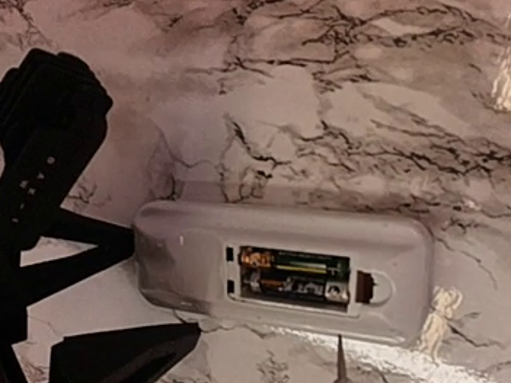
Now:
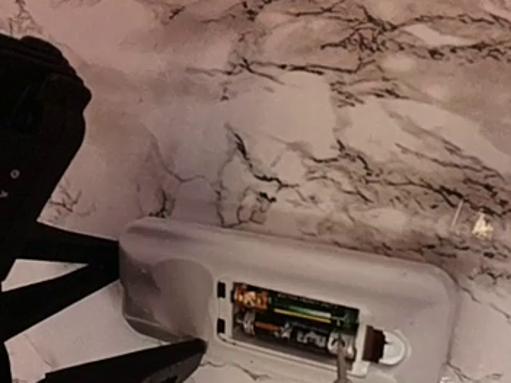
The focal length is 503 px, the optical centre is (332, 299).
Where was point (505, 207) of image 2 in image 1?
[468, 166]
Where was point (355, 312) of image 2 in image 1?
[347, 260]
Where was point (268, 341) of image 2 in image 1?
[273, 296]
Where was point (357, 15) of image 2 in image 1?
[331, 14]
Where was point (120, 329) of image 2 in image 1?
[133, 301]
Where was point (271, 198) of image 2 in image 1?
[268, 175]
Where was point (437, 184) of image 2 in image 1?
[408, 151]
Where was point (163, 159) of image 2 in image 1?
[171, 149]
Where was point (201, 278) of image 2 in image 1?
[211, 247]
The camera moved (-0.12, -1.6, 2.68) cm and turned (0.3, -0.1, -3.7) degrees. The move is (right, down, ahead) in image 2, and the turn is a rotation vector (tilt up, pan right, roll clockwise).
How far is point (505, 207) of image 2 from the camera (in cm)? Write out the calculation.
In image 1: (468, 166)
Lens distortion: too large to triangulate
Depth by eye ≈ 15.0 cm
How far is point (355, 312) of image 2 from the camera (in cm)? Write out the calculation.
In image 1: (347, 260)
Lens distortion: small
Without the rotation = (347, 260) rotated by (-0.3, 0.1, 3.7) degrees = (350, 264)
Parallax in y = 264 - 312 = -48 px
Pixels from centre = 264 - 299 = -35 px
Depth = (focal length × move down - pixels from centre × move ahead) / parallax = (503 × (-1.6) - (-35) × 2.68) / (-48) = (-804.8 - (-93.8)) / (-48) = -711 / (-48) = 14.8 cm
